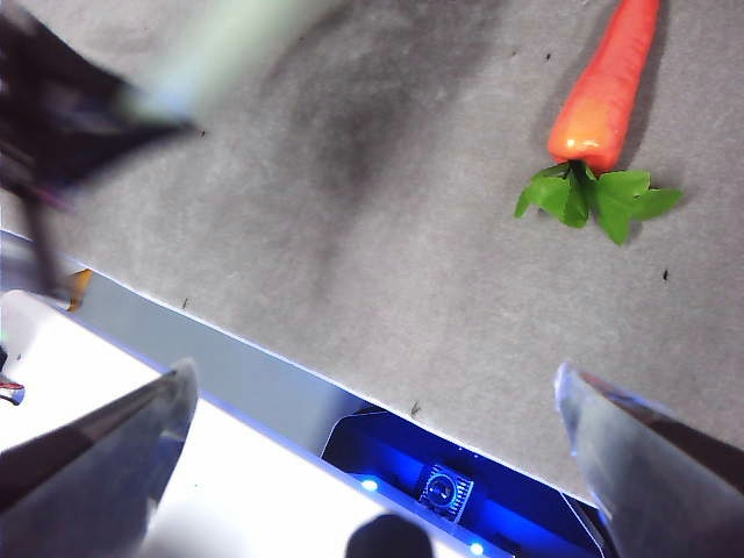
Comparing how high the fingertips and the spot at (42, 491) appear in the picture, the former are higher.
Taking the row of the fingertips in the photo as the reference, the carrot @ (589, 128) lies above it.
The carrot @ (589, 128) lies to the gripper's right.
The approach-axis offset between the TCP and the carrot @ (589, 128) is 186 millimeters.
